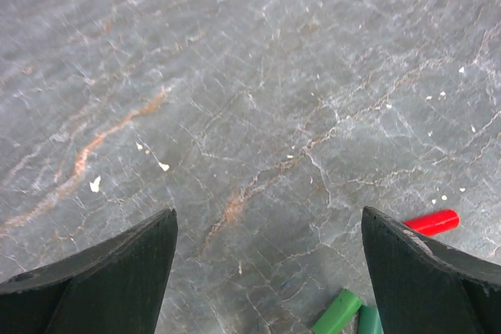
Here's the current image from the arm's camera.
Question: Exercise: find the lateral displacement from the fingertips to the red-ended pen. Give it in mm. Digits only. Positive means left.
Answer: -102

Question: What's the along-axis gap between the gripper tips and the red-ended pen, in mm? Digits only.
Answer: 17

